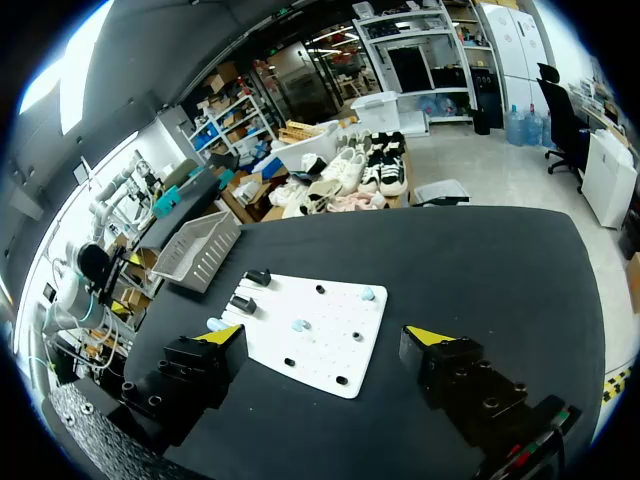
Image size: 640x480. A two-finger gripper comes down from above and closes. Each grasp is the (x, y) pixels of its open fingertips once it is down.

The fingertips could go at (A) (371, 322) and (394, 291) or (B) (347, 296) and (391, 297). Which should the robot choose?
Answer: B

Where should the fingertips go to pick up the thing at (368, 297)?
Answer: [[356, 303], [381, 290]]

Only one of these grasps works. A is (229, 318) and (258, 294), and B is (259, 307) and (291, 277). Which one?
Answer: A

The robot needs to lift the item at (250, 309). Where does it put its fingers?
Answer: [[240, 321], [254, 293]]

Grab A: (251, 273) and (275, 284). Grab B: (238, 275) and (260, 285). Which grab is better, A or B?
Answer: A

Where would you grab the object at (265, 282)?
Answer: [[253, 293], [264, 267]]

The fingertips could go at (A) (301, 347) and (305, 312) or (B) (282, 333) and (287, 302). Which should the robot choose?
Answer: A

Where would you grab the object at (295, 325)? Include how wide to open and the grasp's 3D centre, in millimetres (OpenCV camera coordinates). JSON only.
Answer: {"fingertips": [[290, 330], [319, 327]], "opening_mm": 46, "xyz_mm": [-28, 110, 282]}

